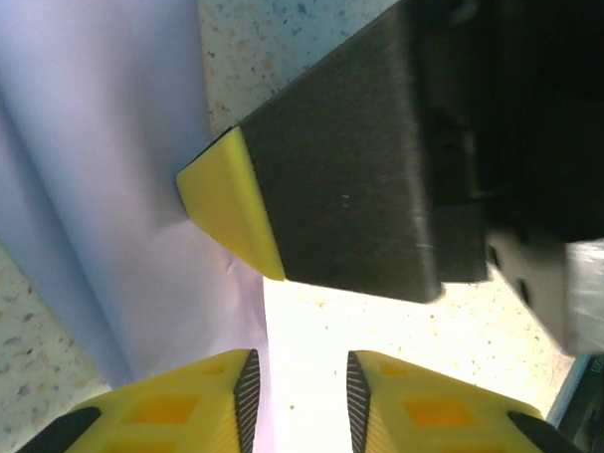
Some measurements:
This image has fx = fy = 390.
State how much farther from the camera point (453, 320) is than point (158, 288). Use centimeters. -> 8.8
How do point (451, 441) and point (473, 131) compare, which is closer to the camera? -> point (451, 441)
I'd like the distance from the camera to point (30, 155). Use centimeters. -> 9.1
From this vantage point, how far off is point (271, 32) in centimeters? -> 13.0
